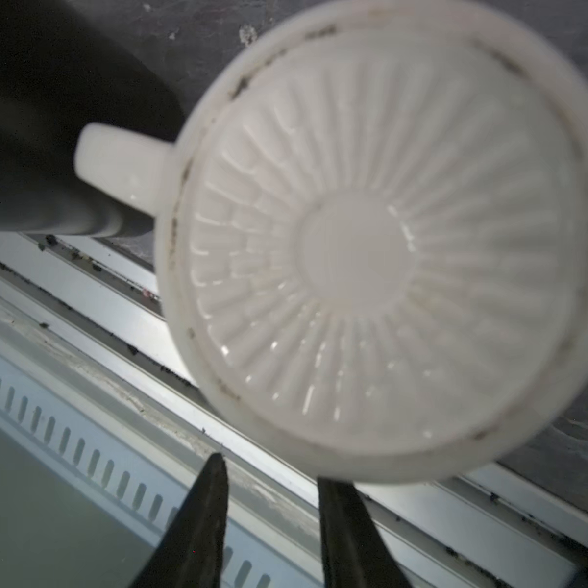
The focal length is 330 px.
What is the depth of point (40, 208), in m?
0.110
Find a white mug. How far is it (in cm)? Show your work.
Pixel: (387, 197)
Edges: (279, 26), (504, 452)
Size in the image = sqrt((504 - 279)^2 + (452 - 26)^2) = 482 px
Real size ≈ 8.3 cm
Distance from the camera = focal length * real size / size in the image = 330 * 8.3 / 482 = 5.7 cm
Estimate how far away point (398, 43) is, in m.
0.056
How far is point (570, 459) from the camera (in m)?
0.130
